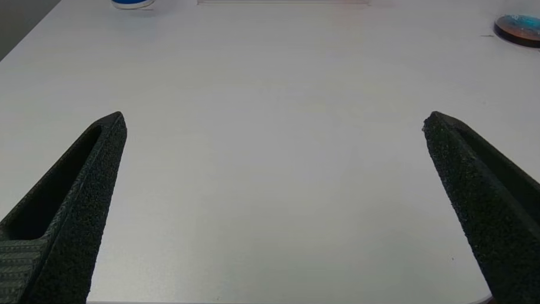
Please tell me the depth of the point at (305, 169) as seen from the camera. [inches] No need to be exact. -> 11 in from the camera.
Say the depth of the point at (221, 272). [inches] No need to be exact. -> It's roughly 9 in from the lens.
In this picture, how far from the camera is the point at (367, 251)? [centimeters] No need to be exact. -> 24 cm from the camera.
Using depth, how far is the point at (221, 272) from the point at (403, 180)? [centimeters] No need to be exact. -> About 15 cm, straight-line.
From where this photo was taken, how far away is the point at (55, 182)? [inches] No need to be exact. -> 3 in or so.
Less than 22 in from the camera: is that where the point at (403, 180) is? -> yes
